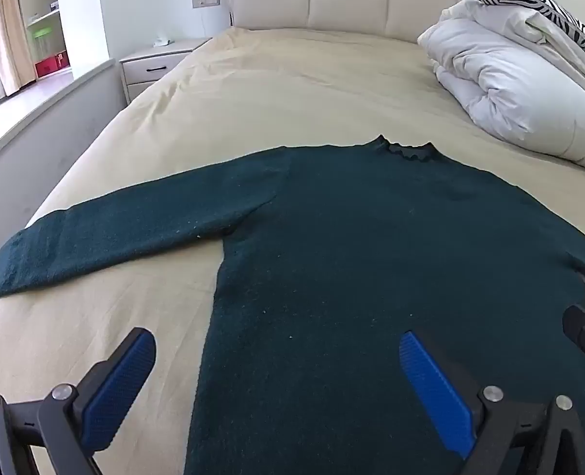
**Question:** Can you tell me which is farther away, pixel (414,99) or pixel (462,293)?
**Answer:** pixel (414,99)

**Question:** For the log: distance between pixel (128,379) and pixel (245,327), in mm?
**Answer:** 136 mm

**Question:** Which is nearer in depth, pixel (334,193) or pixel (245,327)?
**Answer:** pixel (245,327)

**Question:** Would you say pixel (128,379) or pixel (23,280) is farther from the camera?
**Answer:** pixel (23,280)

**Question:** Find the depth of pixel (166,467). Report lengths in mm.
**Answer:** 142 mm

